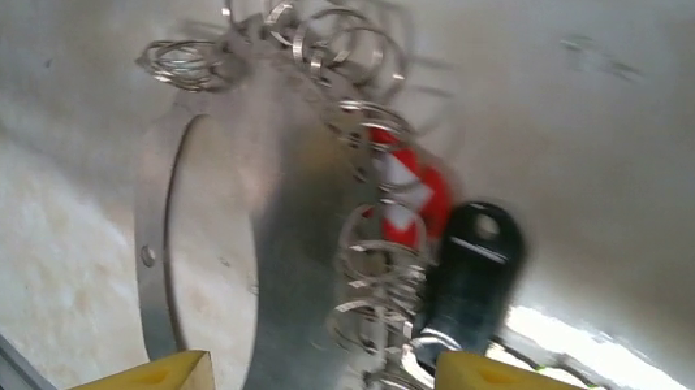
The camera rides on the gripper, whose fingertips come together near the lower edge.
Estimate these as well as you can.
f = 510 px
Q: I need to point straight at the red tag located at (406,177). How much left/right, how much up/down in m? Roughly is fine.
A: 0.02 m right and 0.01 m up should do it.
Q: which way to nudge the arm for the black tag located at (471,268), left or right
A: Right, that's it.
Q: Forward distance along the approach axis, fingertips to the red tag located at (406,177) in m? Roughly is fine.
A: 0.05 m in the pointing direction.
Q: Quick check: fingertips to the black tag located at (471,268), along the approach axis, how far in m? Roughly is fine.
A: 0.04 m from the fingertips.
